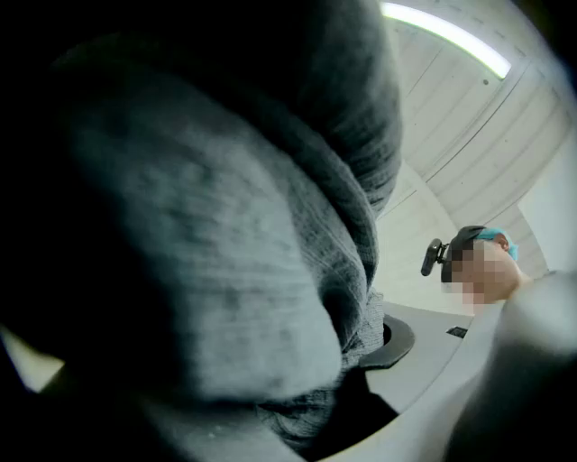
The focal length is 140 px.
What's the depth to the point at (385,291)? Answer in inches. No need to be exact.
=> 47 in
